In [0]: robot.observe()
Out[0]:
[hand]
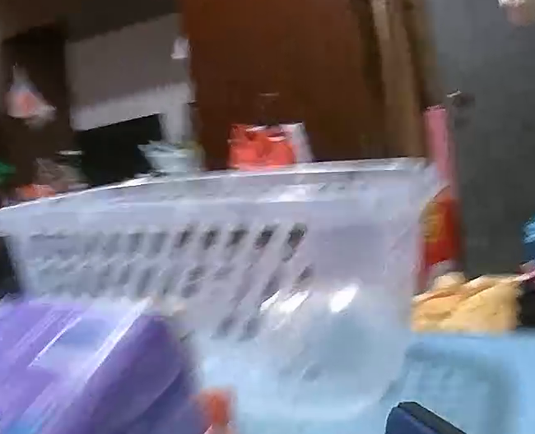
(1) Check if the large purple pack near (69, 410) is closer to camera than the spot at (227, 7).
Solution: yes
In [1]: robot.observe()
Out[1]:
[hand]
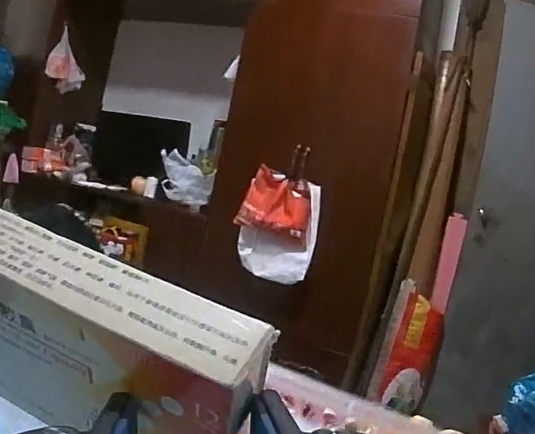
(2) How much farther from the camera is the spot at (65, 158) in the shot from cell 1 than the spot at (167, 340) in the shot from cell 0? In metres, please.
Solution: 2.84 metres
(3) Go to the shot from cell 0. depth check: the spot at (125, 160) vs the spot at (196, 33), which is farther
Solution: the spot at (125, 160)
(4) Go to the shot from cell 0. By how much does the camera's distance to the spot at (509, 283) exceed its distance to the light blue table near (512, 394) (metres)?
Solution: ~0.90 metres
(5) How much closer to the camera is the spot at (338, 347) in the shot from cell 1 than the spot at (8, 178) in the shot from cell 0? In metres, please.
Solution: 0.68 metres
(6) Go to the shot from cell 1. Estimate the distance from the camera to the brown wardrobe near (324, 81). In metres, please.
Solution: ~2.50 metres
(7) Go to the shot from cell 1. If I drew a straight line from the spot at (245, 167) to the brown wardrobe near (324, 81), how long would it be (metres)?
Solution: ~0.50 metres
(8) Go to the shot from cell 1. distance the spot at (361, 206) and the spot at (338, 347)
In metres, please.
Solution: ~0.58 metres
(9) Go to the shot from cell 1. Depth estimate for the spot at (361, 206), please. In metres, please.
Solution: ~2.44 metres
